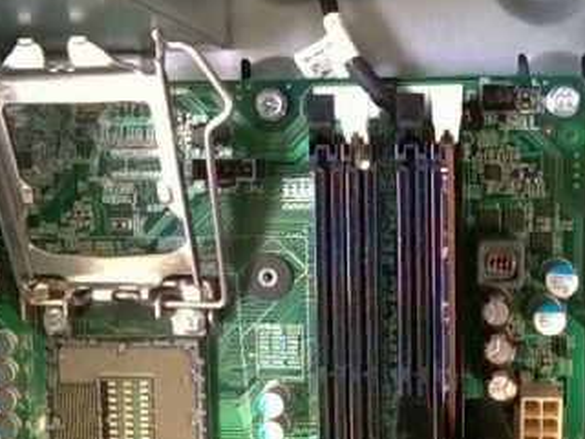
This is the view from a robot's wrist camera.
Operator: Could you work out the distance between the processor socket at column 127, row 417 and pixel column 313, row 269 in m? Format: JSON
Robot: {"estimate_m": 0.065}
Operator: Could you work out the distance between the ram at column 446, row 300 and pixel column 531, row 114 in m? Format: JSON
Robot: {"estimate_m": 0.050}
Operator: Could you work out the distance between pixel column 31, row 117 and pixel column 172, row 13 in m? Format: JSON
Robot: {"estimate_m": 0.057}
